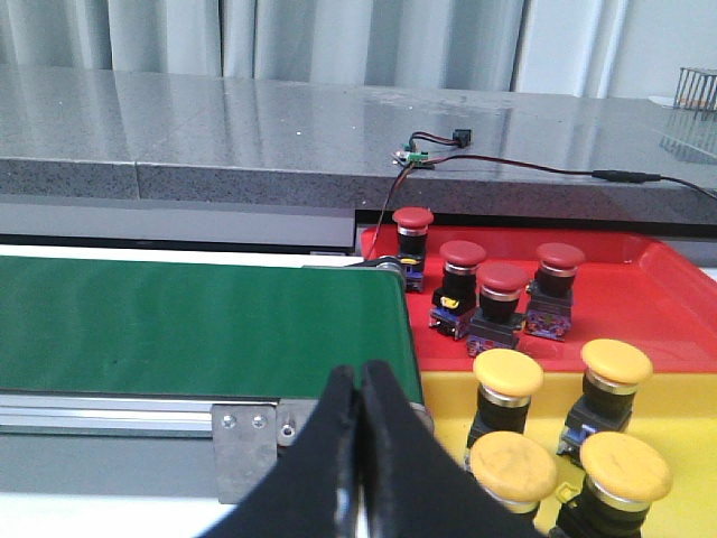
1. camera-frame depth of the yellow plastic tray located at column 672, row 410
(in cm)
roughly 38.6cm
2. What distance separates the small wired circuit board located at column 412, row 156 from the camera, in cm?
roughly 58.1cm
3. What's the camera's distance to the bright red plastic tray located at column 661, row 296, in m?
roughly 0.550m
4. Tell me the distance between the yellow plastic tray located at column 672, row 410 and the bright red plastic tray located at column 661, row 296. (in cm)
roughly 19.5cm
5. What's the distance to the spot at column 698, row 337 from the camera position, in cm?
roughly 48.4cm
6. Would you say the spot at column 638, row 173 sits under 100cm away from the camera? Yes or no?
yes
